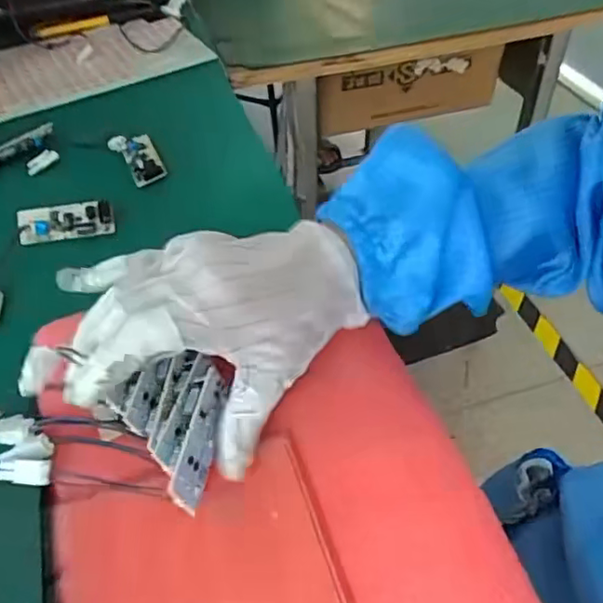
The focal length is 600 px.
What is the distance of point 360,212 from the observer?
0.323 m

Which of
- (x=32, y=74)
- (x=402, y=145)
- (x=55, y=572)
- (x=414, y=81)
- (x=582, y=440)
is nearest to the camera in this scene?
(x=55, y=572)

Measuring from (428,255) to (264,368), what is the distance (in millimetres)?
108

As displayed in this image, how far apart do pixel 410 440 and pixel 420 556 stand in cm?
5.6

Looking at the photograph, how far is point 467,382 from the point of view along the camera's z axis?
1185 mm

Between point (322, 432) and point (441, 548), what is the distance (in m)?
0.077

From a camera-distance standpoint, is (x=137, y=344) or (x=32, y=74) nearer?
(x=137, y=344)

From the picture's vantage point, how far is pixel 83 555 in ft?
0.871

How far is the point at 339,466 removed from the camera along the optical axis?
0.951 ft

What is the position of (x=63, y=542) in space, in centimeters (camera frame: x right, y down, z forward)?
(-10.6, 10.7, 26.9)

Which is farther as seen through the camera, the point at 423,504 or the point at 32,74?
the point at 32,74

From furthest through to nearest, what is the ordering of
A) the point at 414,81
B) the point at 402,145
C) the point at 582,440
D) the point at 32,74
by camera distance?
the point at 582,440 → the point at 414,81 → the point at 32,74 → the point at 402,145

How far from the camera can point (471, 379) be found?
1188 mm

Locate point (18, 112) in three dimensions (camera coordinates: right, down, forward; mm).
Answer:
(-264, -177, 562)

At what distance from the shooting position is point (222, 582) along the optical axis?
259mm

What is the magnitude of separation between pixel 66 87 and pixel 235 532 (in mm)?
479

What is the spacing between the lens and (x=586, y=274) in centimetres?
37.3

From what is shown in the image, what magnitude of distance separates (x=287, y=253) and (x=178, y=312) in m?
0.066

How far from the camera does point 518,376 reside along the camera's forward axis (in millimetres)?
1195

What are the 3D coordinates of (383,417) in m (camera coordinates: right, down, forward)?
(0.042, 0.059, 0.309)

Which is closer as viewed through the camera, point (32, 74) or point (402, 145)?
point (402, 145)

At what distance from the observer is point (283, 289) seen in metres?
0.292

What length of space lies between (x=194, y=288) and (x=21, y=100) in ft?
1.330
